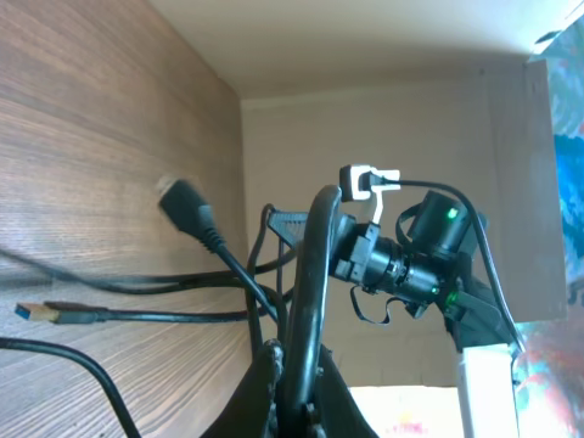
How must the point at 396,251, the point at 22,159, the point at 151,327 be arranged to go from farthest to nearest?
the point at 151,327 > the point at 396,251 > the point at 22,159

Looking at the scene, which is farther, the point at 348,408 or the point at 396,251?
the point at 396,251

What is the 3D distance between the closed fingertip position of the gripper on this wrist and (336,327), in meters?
0.96

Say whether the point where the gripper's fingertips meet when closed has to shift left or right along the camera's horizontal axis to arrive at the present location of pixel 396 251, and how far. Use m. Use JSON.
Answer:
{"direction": "right", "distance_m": 0.114}

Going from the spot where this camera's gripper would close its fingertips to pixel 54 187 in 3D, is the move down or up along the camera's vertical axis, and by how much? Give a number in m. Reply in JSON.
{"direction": "up", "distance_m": 0.065}

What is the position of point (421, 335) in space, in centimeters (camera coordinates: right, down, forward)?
(33.0, 29.6, 99.6)

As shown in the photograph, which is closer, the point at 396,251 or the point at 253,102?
the point at 396,251

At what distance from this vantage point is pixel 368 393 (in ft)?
3.44

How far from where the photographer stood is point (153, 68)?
615 mm

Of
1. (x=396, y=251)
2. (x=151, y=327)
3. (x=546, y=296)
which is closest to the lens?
(x=396, y=251)

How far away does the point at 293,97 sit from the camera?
1.05 m

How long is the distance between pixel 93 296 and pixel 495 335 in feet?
1.47

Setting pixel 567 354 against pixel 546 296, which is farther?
pixel 567 354

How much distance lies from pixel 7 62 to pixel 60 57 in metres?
0.07

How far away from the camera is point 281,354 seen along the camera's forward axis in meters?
0.08

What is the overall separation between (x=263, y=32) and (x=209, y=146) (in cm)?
24.9

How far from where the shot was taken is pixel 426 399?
3.378 ft

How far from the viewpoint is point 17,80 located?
14.27 inches

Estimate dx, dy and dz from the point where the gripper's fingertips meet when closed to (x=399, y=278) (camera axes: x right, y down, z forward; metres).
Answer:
(0.117, 0.030, 0.334)

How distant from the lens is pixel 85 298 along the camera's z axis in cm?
43.6

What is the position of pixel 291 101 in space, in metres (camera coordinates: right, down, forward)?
(-0.001, -0.314, 1.055)

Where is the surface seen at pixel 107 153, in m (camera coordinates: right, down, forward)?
(-0.228, -0.081, 0.490)

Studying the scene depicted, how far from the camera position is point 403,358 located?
1.00 m

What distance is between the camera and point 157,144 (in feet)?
2.02

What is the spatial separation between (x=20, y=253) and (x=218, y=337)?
0.52 metres

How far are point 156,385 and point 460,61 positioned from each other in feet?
3.01

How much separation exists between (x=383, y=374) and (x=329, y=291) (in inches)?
9.95
